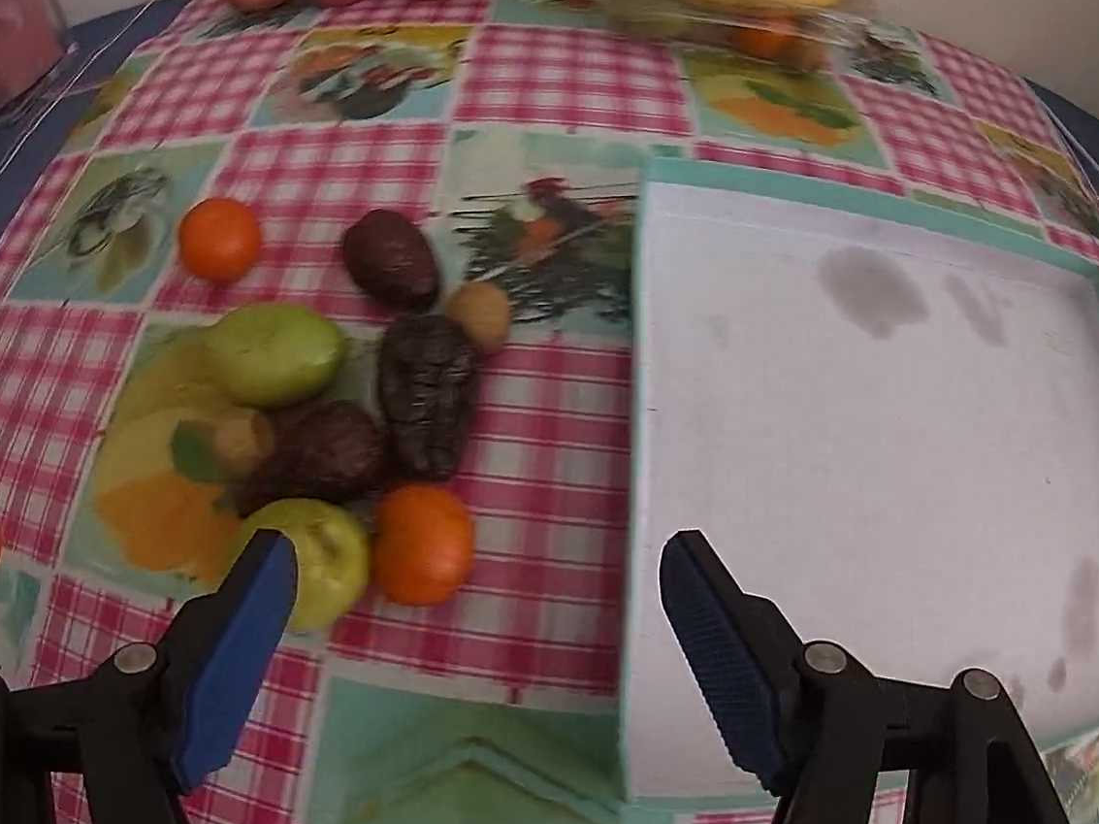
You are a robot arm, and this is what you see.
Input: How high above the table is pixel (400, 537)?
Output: 1.1 inches.
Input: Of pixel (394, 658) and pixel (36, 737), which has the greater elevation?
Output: Pixel (36, 737).
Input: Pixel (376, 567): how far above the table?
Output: 0.9 inches.
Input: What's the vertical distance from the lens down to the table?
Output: 7.3 inches.
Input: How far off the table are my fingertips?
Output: 2.2 inches.
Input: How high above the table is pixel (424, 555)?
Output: 1.1 inches.
